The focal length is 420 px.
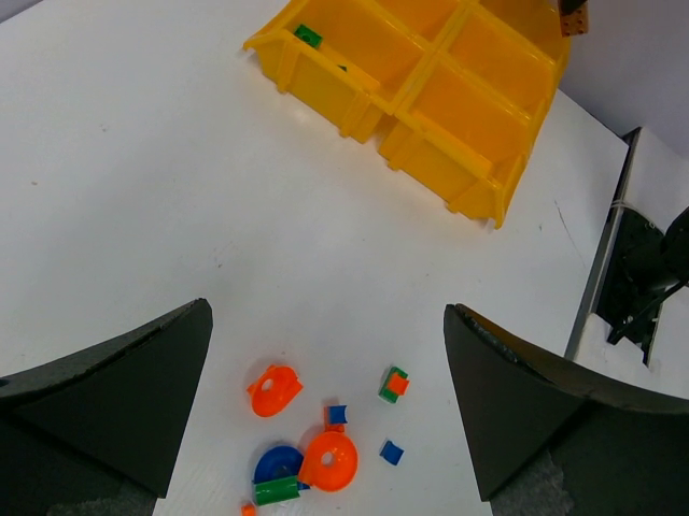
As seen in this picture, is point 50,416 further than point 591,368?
No

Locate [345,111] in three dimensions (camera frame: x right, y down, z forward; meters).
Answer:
(0.002, -0.168, 0.471)

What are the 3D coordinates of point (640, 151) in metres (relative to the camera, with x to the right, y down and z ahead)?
(0.480, -0.177, 0.673)

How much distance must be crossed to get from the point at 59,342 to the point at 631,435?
392 mm

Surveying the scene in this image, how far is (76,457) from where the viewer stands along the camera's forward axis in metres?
0.077

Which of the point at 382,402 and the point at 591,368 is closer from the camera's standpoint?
the point at 382,402

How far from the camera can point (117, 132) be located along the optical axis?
41.2 centimetres

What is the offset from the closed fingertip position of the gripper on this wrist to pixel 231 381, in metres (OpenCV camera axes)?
(-0.092, 0.089, 0.221)

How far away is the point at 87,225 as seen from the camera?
37.4 centimetres

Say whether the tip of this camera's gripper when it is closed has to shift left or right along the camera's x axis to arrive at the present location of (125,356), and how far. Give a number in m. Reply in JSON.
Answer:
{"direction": "left", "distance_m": 0.043}

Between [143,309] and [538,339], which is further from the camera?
[538,339]

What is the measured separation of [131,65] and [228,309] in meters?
0.283

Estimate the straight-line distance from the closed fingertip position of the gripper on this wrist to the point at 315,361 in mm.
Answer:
263

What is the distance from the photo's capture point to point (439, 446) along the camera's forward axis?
41.1 cm

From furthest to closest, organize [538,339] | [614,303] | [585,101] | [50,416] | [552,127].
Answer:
[585,101]
[552,127]
[614,303]
[538,339]
[50,416]

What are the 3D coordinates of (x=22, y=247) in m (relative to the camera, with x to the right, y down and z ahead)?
(-0.271, -0.011, 0.351)

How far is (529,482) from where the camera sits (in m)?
0.084

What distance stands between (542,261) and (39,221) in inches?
21.61

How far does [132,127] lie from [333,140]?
213mm

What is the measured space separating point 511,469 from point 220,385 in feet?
1.037

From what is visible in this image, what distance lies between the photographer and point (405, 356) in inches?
17.00

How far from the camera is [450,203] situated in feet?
1.654

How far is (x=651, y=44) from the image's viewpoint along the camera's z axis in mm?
607

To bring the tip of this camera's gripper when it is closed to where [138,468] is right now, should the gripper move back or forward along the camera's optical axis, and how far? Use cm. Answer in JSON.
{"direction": "back", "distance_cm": 5.0}

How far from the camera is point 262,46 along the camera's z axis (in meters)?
0.457

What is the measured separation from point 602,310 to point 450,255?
8.54 inches

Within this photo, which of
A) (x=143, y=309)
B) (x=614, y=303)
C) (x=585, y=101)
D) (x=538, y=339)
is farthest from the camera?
(x=585, y=101)
